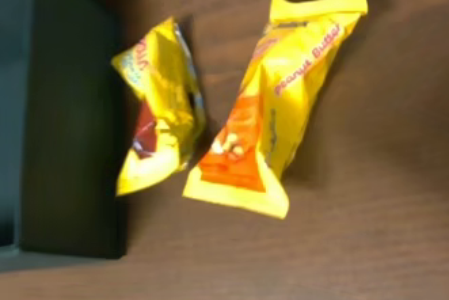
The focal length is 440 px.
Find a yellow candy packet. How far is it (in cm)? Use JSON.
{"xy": [233, 179], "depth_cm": 22.0}
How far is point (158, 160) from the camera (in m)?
0.249
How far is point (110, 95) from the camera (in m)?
0.296
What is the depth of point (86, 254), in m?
0.250
